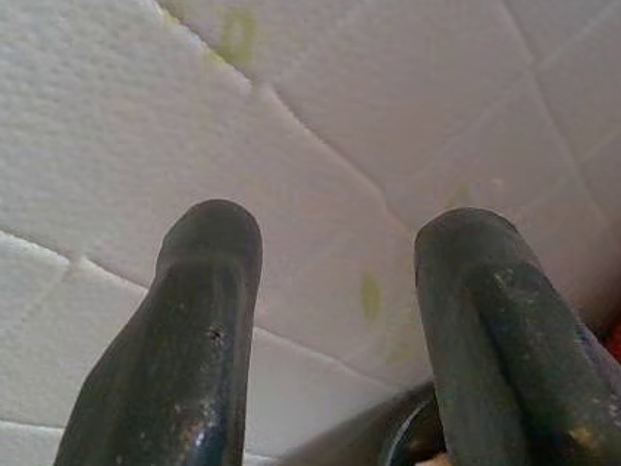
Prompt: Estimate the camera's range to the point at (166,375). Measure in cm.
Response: 6.0cm

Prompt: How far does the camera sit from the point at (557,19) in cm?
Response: 27.9cm

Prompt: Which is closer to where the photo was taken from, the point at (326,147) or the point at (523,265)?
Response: the point at (523,265)

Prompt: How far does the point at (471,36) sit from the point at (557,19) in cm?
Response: 4.9cm

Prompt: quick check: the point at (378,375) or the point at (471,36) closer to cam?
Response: the point at (471,36)

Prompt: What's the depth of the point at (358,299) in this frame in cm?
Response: 35.9cm

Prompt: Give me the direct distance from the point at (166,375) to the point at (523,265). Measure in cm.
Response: 4.6cm

